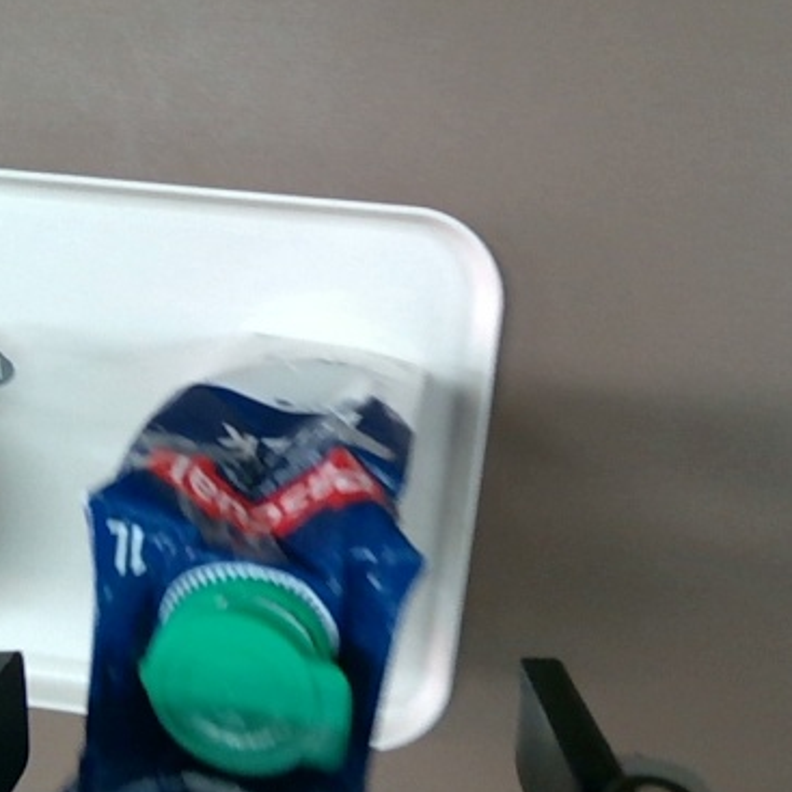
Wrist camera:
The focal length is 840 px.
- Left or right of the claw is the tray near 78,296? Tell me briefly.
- Left, as far as I can tell.
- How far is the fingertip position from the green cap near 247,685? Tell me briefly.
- About 2.7 centimeters from the green cap near 247,685.
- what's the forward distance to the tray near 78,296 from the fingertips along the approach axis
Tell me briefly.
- 17.5 centimeters ahead.
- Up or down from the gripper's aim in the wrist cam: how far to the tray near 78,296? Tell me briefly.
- Looks like 7.1 centimeters up.
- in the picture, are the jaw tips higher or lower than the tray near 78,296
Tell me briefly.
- In the picture, the jaw tips appear lower than the tray near 78,296.
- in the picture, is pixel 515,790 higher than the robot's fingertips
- No.
